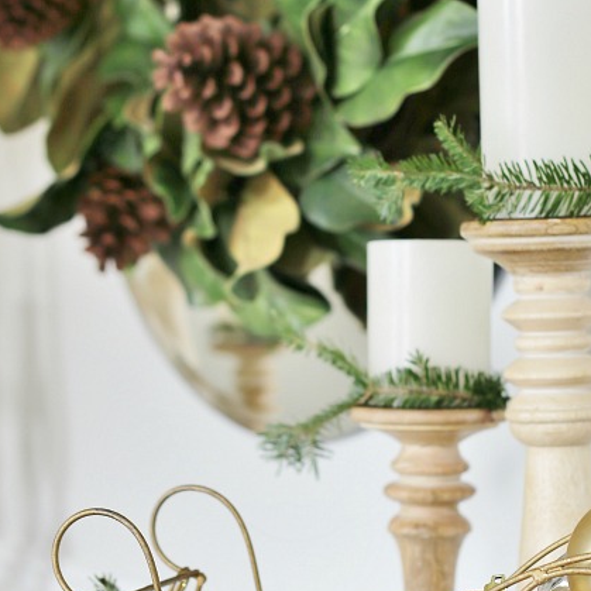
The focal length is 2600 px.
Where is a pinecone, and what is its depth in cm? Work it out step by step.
Location: (234, 85)
Opposite edges: (160, 51), (311, 117)
Span in the image = √((311 - 160)² + (117 - 51)²) = 165 px
True span ≈ 10.0 cm
Depth = focal length × true span / span in the image = 2600 × 10.0 / 165 = 157.6 cm
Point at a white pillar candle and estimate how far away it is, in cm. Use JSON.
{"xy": [545, 54], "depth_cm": 124.7}
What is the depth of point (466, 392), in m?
1.338
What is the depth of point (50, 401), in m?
2.126
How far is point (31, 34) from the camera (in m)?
1.799
